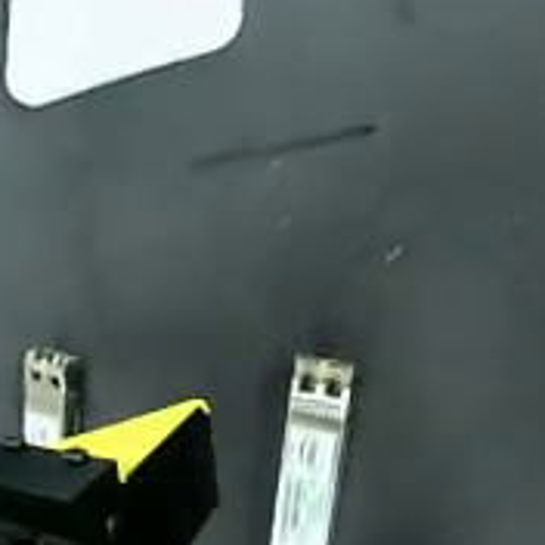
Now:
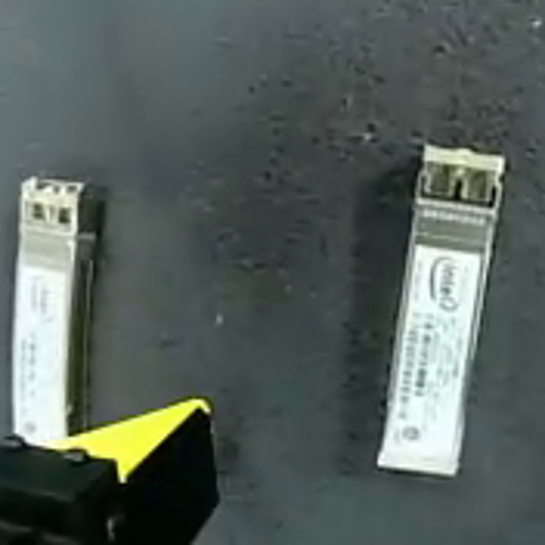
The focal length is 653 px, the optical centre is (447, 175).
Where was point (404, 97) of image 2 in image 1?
[293, 311]
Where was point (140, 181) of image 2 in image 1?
[108, 357]
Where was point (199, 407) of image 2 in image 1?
on the gripper
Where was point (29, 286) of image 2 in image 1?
[32, 426]
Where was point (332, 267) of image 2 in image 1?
[241, 432]
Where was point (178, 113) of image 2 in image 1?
[135, 309]
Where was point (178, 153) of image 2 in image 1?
[135, 339]
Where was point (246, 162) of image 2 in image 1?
[182, 351]
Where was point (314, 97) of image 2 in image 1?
[229, 307]
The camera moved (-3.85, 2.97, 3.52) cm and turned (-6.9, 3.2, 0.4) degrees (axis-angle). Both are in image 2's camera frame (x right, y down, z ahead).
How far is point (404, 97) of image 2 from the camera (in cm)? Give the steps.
Same point in image 1: (293, 311)
Lens distortion: small
With the camera's turn undone = (293, 311) rotated by (6.9, -3.2, -0.4) degrees = (258, 233)
Shift in x = 258 - 404 = -146 px
Pixels from centre = 258 - 447 = -189 px
Depth = (focal length × move right - pixels from centre × move ahead) / shift = (653 × (-3.85) - (-189) × 3.52) / (-146) = (-2514.05 - (-665.28)) / (-146) = -1848.77 / (-146) = 12.7 cm
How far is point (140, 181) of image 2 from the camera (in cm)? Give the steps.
Same point in image 1: (108, 357)
Lens distortion: too large to triangulate
Estimated depth ≈ 11.8 cm
